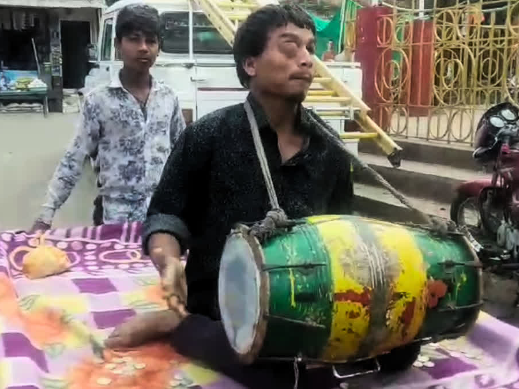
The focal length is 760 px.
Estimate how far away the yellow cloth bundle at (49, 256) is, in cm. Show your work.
Edges: (56, 246), (29, 278)
Physical span: about 15.9 cm
Span in pixels = sqrt((56 - 29)^2 + (278 - 246)^2) = 42 px
Distance from the camera = focal length * physical span / span in pixels = 760 * 15.9 / 42 = 287.7 cm
